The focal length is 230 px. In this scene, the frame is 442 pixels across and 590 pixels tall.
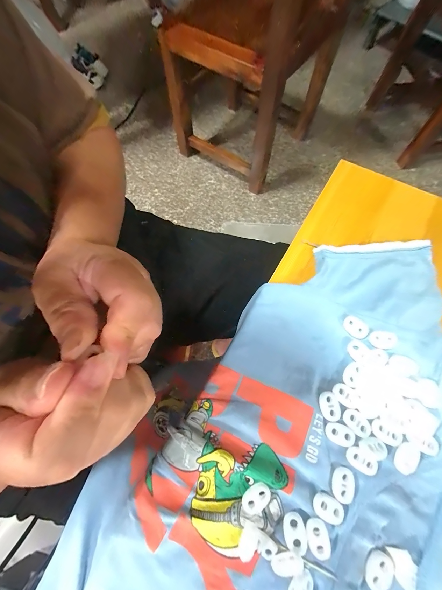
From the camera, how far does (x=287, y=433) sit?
189 mm

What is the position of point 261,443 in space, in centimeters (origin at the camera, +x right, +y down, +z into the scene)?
(3.3, 12.0, 19.0)

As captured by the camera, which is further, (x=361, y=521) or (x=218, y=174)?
(x=218, y=174)

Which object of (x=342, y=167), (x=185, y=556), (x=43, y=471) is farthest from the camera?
(x=342, y=167)

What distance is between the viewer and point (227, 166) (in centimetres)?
101.4

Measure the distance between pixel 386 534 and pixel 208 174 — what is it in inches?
43.79

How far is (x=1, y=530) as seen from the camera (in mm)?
394

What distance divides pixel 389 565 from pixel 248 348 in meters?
0.172

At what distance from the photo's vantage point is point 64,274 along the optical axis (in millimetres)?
139

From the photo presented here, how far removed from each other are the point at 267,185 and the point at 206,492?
1.056 meters

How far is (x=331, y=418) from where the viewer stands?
19.1 centimetres

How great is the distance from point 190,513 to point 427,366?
22.6 cm

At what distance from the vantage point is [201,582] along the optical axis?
0.529ft

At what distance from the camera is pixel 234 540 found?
16.9cm

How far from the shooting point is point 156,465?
18.7 centimetres

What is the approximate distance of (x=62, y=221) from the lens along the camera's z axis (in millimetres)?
190

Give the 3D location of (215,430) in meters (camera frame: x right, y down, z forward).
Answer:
(-0.004, 0.112, 0.194)

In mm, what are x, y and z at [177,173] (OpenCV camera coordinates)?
(-193, -533, 1028)

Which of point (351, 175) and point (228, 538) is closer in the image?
point (228, 538)

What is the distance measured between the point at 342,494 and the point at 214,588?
0.109 m

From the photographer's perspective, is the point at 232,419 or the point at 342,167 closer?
the point at 232,419

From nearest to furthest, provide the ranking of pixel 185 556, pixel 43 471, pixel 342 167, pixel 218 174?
pixel 43 471, pixel 185 556, pixel 342 167, pixel 218 174

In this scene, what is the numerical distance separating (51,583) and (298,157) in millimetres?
1275
